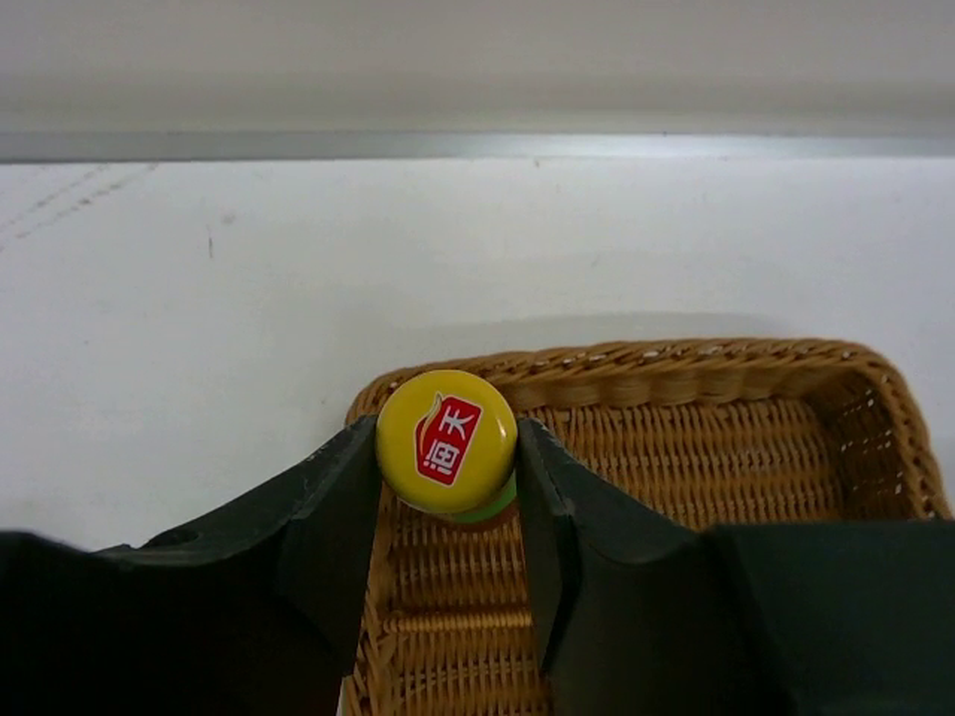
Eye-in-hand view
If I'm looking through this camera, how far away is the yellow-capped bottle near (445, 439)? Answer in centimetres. about 12.9 centimetres
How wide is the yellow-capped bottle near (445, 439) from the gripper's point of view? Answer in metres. about 0.031 metres
